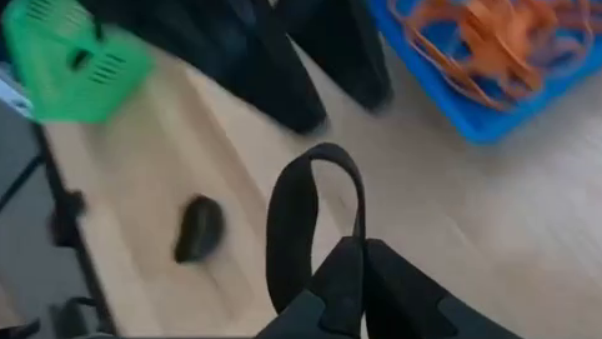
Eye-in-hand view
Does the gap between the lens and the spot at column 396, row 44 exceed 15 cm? yes
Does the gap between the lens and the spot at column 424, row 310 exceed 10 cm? no
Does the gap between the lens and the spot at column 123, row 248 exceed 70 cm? no
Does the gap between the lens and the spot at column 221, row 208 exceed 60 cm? no
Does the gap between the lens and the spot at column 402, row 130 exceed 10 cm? yes
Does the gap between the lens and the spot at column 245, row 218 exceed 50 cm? no
